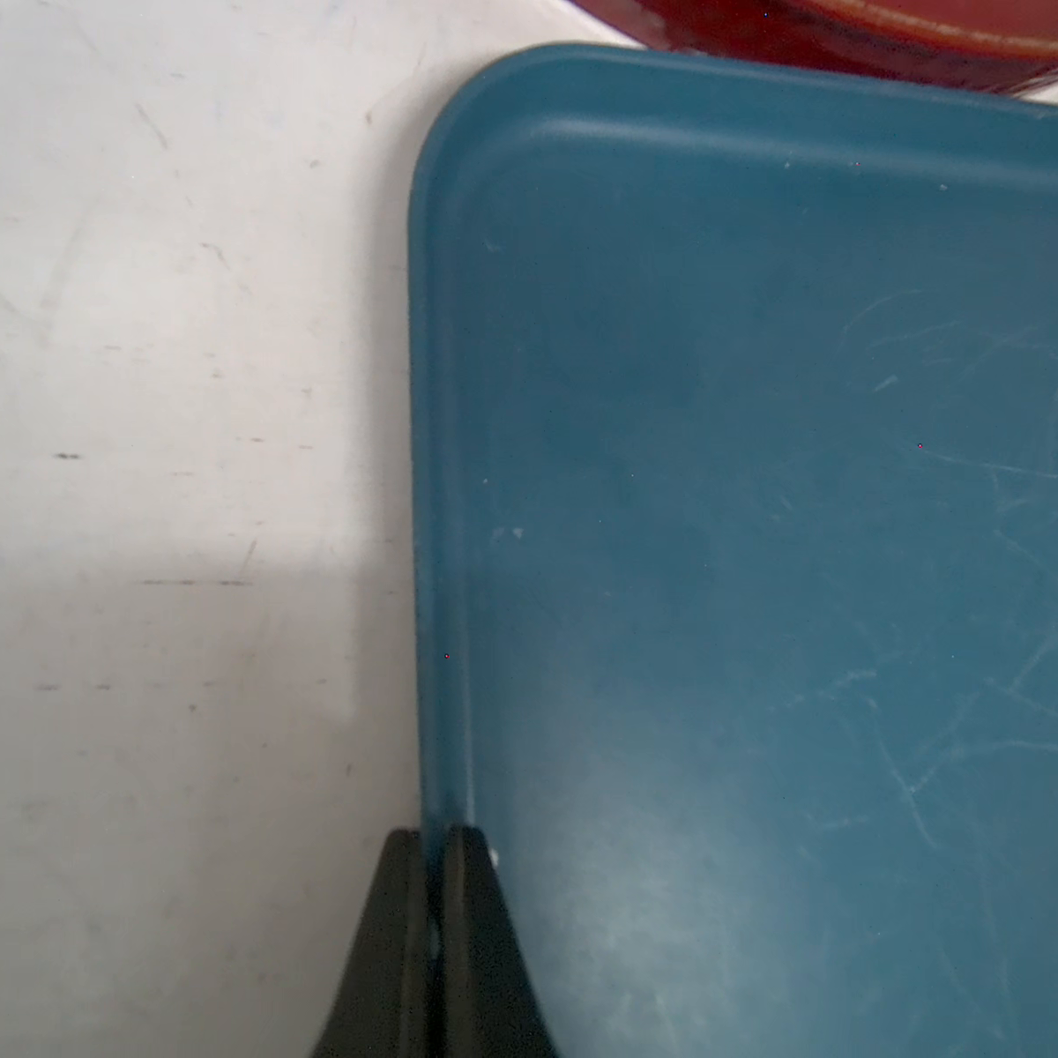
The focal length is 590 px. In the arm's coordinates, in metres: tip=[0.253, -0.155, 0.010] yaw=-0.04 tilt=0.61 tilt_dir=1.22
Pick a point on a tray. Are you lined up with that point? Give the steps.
Tray: pixel (859, 372)
Where the gripper would land, going straight down: (446, 852)
Error right in the picture ~ 0.083 m
Error up in the picture ~ 0.078 m
Picture right, in the arm's axes = (cos(yaw), sin(yaw)) = (cos(-0.04), sin(-0.04)) = (0.999, -0.040)
Picture up, in the arm's axes = (-sin(yaw), cos(yaw)) = (0.040, 0.999)
Move = error right * picture right + error up * picture up = 0.083 * (0.999, -0.040) + 0.078 * (0.040, 0.999) = (0.086, 0.075) m
Target = tip + move = (0.253, -0.155) + (0.086, 0.075) = (0.339, -0.080) m
Distance to move = sqrt(0.086**2 + 0.075**2) = 0.114 m
Lined up (within 0.02 m)? 0.114 >= 0.02, so no
